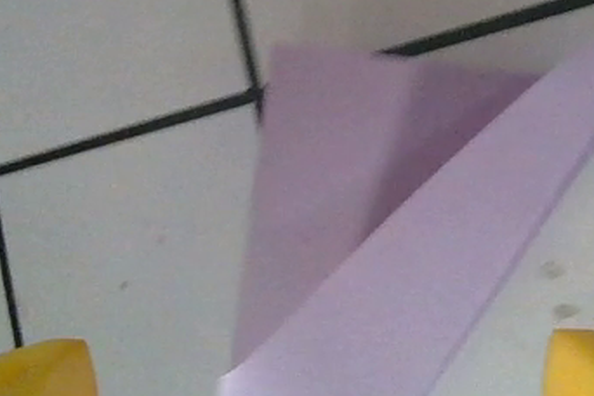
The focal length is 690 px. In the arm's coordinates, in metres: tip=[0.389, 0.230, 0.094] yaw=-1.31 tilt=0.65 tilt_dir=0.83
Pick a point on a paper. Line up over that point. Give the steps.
Paper: at (410, 178)
Going straight down, the gripper lands at: (436, 282)
Offset right in the picture ≈ -0.006 m
Offset up in the picture ≈ 0.025 m
Picture right, in the arm's axes = (cos(yaw), sin(yaw)) = (cos(-1.31), sin(-1.31)) = (0.258, -0.966)
Picture up, in the arm's axes = (-sin(yaw), cos(yaw)) = (0.966, 0.258)
Move = offset right * picture right + offset up * picture up = -0.006 * (0.258, -0.966) + 0.025 * (0.966, 0.258) = (0.023, 0.012) m
Goal = tip + move = (0.389, 0.230) + (0.023, 0.012) = (0.412, 0.242) m
Length of the move = sqrt(0.023^2 + 0.012^2) = 0.026 m
Lined up before the move (within 0.02 m)? 0.026 >= 0.02, so no
